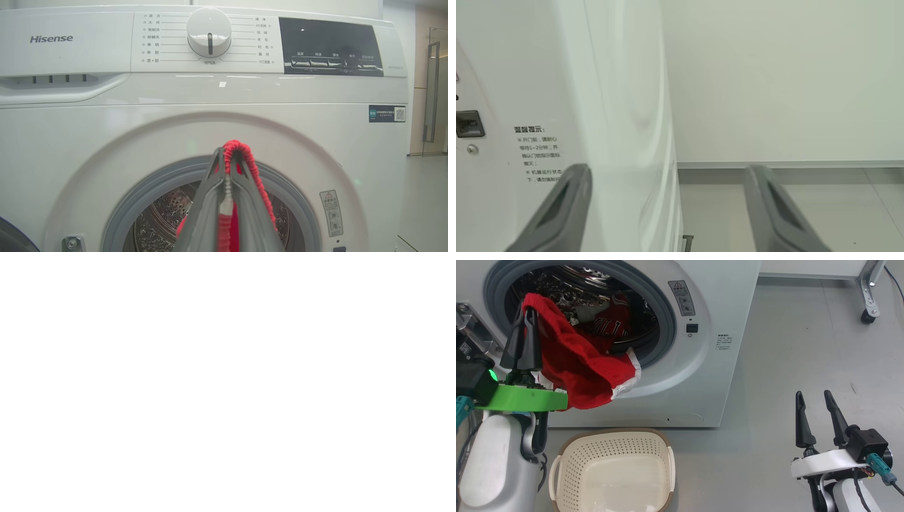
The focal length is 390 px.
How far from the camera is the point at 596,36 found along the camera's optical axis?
290mm

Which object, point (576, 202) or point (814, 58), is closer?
point (576, 202)

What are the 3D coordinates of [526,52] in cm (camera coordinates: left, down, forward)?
(9.5, -4.6, 23.7)

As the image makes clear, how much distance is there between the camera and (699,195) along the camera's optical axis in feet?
3.211

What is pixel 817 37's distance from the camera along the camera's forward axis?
0.822 meters

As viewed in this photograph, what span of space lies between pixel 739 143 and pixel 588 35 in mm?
713

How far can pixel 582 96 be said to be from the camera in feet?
0.847

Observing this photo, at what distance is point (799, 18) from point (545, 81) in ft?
2.220

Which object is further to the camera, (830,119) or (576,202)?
(830,119)

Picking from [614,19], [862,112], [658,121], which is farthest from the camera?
[862,112]

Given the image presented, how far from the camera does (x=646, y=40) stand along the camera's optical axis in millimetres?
488

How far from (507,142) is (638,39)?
22.0 cm

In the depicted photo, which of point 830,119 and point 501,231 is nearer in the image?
point 501,231

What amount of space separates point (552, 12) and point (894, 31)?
775 millimetres

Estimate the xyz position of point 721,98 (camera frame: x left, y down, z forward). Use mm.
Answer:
(-93, -63, 899)

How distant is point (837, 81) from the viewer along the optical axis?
86.2cm

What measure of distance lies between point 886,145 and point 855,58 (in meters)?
0.234

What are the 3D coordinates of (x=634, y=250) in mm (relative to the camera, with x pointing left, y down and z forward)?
(45, 123, 378)

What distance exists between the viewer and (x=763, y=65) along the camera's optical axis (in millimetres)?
857

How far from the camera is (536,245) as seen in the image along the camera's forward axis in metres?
0.074

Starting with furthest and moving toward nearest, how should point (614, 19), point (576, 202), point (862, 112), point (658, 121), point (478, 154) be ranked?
point (862, 112)
point (658, 121)
point (614, 19)
point (478, 154)
point (576, 202)

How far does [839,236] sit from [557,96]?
0.750 meters

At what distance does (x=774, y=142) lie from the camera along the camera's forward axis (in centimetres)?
94.0
